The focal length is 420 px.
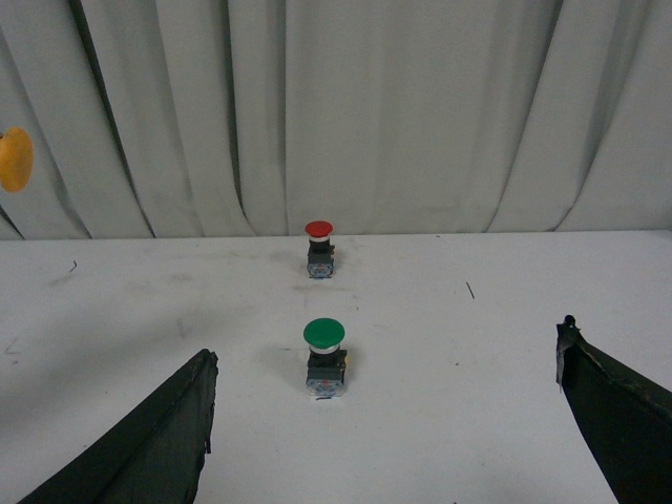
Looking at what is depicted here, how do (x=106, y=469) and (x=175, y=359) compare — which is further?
(x=175, y=359)

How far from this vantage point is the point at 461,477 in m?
0.34

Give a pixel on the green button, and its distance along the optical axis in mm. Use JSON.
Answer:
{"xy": [323, 358], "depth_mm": 385}

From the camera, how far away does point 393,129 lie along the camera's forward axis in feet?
1.93

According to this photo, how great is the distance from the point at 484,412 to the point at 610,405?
350mm

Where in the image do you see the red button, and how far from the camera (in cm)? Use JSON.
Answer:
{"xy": [317, 249], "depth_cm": 57.2}

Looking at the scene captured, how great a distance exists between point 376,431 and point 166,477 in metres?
0.34

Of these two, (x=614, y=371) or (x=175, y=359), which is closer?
(x=614, y=371)

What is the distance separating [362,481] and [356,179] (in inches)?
16.45

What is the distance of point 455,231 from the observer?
27.37 inches

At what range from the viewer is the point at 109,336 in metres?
0.50

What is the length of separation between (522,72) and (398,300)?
0.35 meters

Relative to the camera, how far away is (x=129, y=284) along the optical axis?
59.2 cm

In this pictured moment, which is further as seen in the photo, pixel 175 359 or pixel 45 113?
pixel 45 113

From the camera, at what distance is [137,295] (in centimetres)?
57.0

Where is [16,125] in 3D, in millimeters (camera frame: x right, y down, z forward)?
(-452, -186, 584)

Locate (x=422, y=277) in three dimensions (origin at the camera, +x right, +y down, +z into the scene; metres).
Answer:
(0.122, 0.029, 0.592)

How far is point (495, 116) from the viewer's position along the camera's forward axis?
1.908 ft

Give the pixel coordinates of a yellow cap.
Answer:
(13, 160)

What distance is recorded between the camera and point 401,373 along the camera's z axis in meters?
0.44
